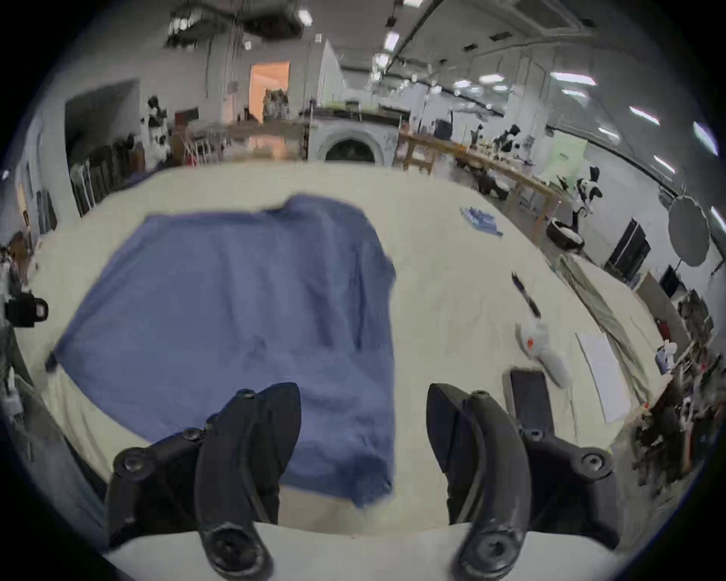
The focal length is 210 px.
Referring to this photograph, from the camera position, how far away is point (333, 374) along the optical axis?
227 mm

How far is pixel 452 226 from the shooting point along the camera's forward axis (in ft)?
1.76

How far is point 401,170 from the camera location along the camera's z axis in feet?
2.90

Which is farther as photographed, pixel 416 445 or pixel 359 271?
pixel 359 271

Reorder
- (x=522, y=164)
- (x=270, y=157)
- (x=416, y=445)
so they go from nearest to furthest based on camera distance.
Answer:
(x=416, y=445) < (x=270, y=157) < (x=522, y=164)

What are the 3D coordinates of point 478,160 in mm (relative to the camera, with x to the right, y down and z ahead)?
(854, -961, 1248)

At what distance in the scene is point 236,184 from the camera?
22.21 inches

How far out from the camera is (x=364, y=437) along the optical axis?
0.18 m

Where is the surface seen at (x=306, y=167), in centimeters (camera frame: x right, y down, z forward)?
(-22.3, -48.5, 74.3)

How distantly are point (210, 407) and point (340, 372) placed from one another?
0.518ft

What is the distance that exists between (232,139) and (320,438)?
1.94 meters

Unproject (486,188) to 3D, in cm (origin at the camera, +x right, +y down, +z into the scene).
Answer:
(232.7, -193.7, 334.5)

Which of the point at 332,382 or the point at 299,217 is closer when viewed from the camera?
the point at 332,382

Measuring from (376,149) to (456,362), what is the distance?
145.7 centimetres

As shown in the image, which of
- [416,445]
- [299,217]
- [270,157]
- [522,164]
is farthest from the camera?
[522,164]

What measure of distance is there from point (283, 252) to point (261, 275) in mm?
64

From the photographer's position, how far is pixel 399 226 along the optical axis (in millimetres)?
476

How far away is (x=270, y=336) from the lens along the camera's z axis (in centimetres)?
25.2

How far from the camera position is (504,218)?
73.5 centimetres

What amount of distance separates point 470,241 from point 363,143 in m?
1.18

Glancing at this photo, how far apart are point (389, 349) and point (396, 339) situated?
20 mm

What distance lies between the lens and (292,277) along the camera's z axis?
32.3 cm

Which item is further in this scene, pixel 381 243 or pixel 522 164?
pixel 522 164
